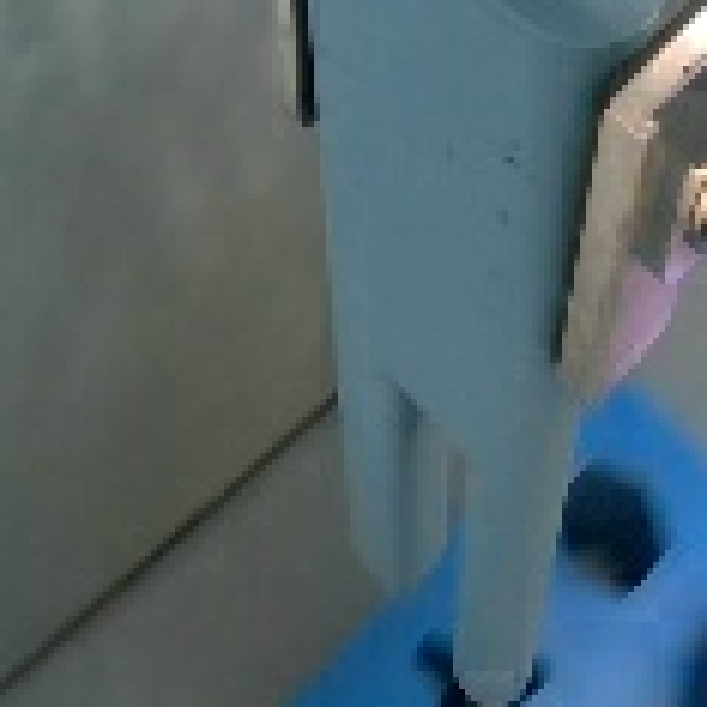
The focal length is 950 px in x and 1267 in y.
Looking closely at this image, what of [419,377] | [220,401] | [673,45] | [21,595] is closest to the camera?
[673,45]

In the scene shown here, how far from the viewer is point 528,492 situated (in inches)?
7.00

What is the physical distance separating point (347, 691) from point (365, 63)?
8.67 inches

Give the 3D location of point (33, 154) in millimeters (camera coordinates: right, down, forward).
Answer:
(-127, -59, 385)

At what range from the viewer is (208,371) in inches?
16.47

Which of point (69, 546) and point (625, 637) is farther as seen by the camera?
point (69, 546)

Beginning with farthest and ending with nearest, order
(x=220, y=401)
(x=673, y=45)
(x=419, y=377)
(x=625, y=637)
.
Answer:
(x=220, y=401) → (x=625, y=637) → (x=419, y=377) → (x=673, y=45)

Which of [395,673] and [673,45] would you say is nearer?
[673,45]

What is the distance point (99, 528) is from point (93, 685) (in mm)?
48

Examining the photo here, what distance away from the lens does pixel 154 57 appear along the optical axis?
15.81 inches

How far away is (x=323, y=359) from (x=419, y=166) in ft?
0.96

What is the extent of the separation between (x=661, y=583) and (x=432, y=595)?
3.32 inches

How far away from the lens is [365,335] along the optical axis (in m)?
0.19

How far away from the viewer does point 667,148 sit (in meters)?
0.10

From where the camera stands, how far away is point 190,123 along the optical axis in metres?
0.41

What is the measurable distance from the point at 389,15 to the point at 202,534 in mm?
310

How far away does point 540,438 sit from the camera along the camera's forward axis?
168 millimetres

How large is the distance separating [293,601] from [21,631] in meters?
0.11

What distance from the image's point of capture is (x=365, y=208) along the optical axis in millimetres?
169

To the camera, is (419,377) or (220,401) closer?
(419,377)

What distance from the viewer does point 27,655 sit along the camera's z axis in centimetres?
39.2

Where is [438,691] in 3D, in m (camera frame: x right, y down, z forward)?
(0.030, 0.089, 0.328)

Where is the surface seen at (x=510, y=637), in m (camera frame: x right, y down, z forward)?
(0.035, 0.048, 0.210)
